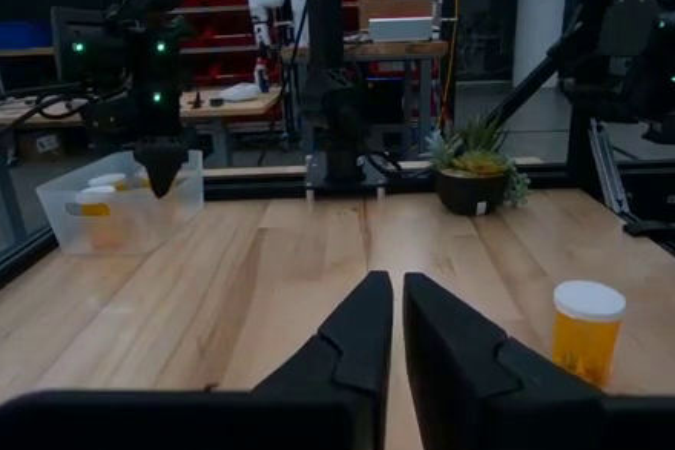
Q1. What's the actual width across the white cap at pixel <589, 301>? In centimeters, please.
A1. 4.6

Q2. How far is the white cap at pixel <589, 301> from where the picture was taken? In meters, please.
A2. 0.337

